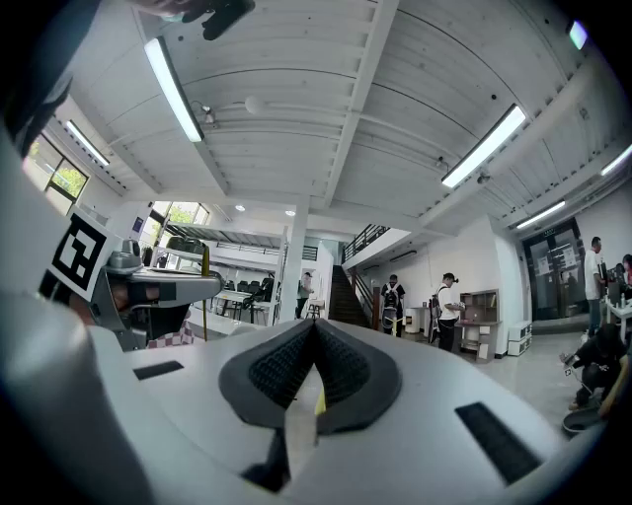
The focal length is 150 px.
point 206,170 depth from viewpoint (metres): 1.88
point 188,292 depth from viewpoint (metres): 0.13
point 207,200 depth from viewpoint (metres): 2.51
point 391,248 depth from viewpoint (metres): 4.03
